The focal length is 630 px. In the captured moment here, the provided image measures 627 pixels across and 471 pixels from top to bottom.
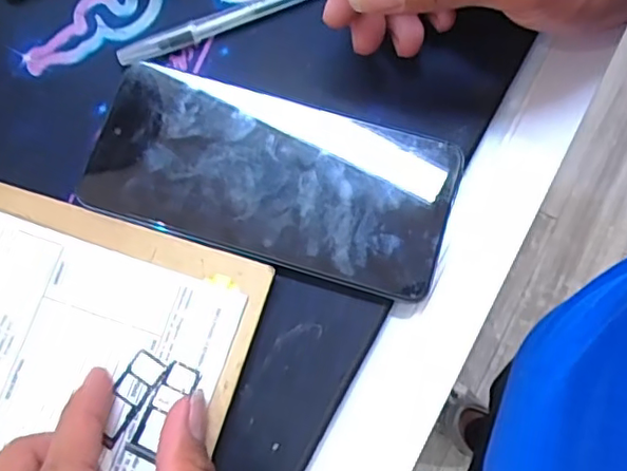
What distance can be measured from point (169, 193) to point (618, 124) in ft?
4.475

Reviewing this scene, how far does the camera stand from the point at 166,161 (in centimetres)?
28.2

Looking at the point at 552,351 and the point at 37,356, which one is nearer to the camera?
the point at 37,356

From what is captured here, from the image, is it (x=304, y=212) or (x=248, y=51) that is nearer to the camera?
(x=304, y=212)

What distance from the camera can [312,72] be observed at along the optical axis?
302mm

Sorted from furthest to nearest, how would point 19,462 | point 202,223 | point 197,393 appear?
point 202,223 → point 197,393 → point 19,462

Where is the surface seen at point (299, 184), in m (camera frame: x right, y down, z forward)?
(-0.006, -0.023, 0.278)

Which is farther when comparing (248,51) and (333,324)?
(248,51)

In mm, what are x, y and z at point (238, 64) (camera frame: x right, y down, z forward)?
(-36, -82, 302)

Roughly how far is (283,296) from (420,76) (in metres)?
0.122

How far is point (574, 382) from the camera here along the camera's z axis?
28.2 cm

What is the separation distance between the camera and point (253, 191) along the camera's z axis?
0.913 feet

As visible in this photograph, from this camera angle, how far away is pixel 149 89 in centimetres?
28.9

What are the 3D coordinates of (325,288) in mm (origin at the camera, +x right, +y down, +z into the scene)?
(5, 23, 275)

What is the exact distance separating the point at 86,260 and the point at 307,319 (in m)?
0.099

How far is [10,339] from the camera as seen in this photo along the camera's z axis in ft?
0.867

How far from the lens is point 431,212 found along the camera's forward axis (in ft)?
0.899

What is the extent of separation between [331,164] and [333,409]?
0.348 ft

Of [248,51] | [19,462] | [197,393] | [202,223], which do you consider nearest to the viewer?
[19,462]

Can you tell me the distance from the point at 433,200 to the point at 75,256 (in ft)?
0.516

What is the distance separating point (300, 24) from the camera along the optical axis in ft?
1.015

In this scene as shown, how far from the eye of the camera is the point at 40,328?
0.266 meters

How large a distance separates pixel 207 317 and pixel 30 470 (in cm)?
8.6
